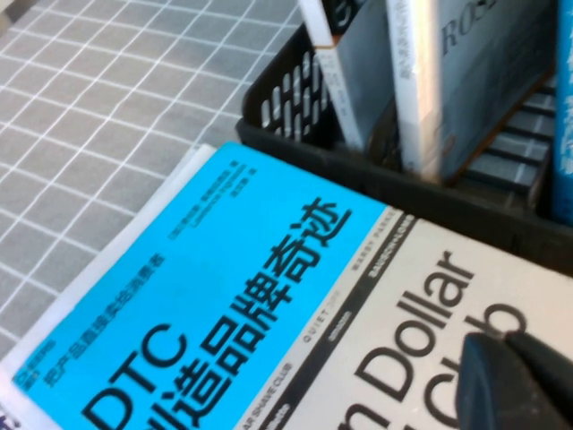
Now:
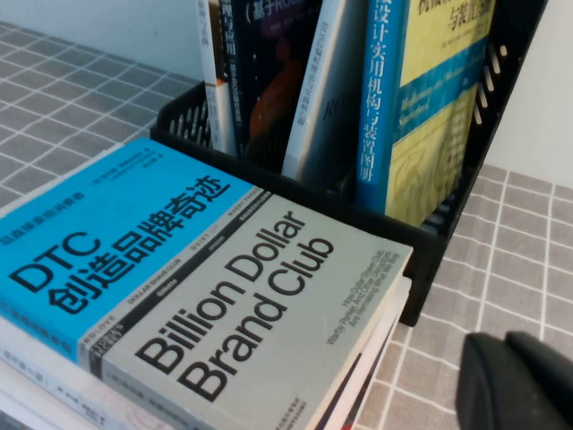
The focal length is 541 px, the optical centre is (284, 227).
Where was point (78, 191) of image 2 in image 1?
[156, 252]
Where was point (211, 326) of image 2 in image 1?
out of view
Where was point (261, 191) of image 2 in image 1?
[399, 215]
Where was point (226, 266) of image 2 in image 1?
[356, 372]
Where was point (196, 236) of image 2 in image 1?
[310, 315]
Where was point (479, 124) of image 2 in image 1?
out of view
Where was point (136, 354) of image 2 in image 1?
out of view
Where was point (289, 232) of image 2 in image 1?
[449, 294]
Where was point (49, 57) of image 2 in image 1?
[130, 1]
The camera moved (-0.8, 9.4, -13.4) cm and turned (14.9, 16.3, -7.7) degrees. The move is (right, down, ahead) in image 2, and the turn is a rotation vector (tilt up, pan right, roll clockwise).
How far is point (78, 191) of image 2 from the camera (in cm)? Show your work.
Same point in image 1: (156, 252)
Lens distortion: small
Corrected for the turn = (156, 252) rotated by (-14.9, -16.3, 7.7) degrees = (-48, 378)
Shift in y = 378 - 191 = 187 px
Pixels from centre = 378 - 227 = 151 px
Depth = (focal length × move down - pixels from centre × move ahead) / shift = (541 × 9.4 - 151 × (-13.4)) / 187 = (5085.4 - (-2023.4)) / 187 = 7108.8 / 187 = 38.0 cm
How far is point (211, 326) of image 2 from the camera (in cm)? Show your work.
Same point in image 1: out of view, so can't triangulate
Depth by eye ≈ 30.2 cm
